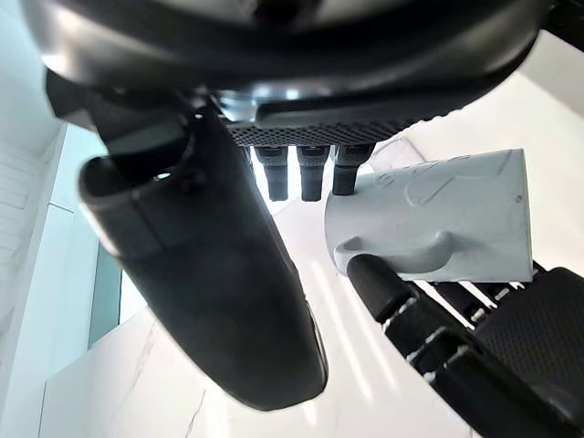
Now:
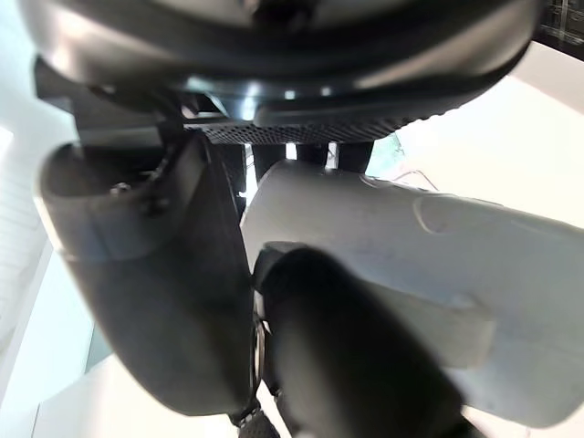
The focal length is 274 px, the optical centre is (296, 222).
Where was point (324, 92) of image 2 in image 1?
on the gripper
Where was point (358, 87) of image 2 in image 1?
on the gripper
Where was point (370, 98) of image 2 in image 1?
on the gripper
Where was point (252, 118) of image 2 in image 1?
on the gripper
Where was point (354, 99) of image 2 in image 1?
on the gripper
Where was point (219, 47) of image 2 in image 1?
on the gripper
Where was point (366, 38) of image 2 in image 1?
on the gripper
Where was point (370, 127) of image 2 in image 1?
on the gripper
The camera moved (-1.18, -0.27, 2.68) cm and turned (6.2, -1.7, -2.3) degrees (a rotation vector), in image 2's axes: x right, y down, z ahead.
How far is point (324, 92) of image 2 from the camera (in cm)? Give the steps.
Same point in image 1: it moves with the camera, so can't triangulate
Estimated depth ≈ 4.9 cm
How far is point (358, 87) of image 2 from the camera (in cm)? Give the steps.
Same point in image 1: it moves with the camera, so can't triangulate
Estimated depth ≈ 4.8 cm
